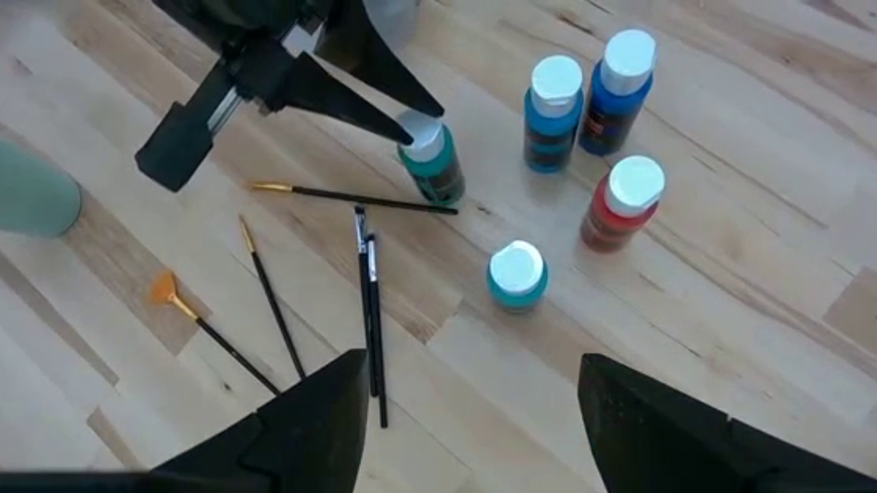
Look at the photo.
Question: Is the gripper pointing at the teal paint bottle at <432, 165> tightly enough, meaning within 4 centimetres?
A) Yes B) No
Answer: A) Yes

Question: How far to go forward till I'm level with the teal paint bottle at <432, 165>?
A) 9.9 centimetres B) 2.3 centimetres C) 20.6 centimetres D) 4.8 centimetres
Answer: C) 20.6 centimetres

